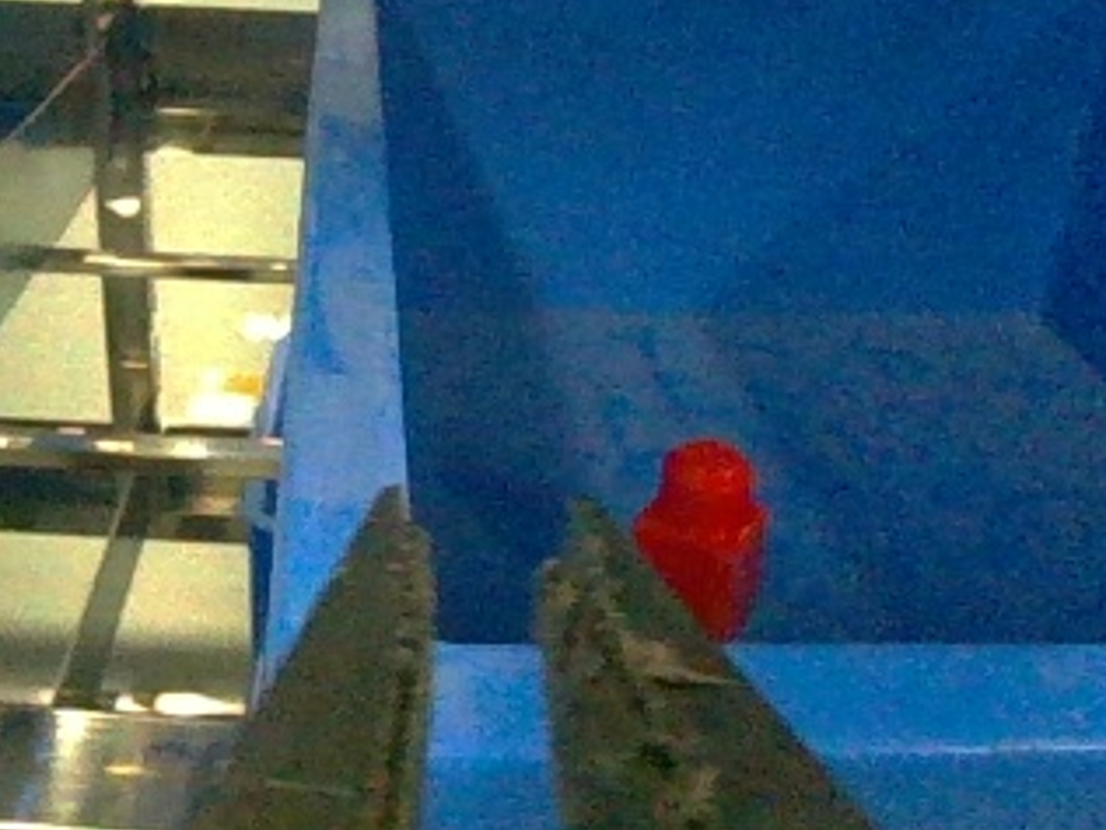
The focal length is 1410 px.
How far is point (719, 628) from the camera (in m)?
0.409
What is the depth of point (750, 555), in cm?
41.0
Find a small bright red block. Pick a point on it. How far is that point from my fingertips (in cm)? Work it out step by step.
Where the fingertips would meet: pixel (479, 536), depth ≈ 10.1 cm
Small bright red block: pixel (708, 537), depth ≈ 39.8 cm
Forward = object depth − fingertip depth = 39.8 − 10.1 = 29.7 cm
Right of the fingertips ≈ 9.1 cm
Down from the fingertips ≈ 6.8 cm
Distance = √(forward² + right² + down²) = √(29.7² + 9.1² + 6.8²) = 31.8 cm
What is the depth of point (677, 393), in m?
0.569
